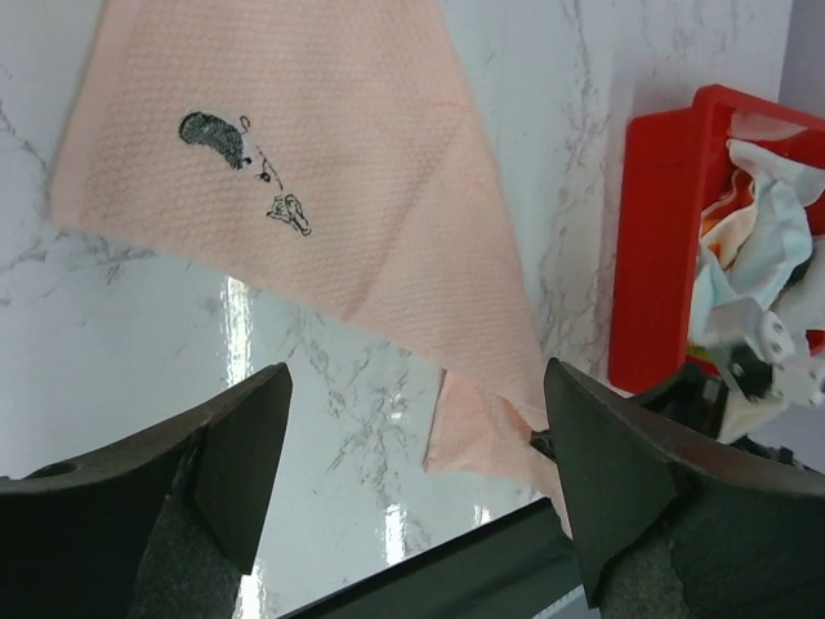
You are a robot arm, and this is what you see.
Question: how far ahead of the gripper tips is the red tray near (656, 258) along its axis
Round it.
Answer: 0.24 meters

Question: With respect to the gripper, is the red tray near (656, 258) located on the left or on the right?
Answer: right

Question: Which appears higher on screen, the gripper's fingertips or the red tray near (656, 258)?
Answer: the red tray near (656, 258)

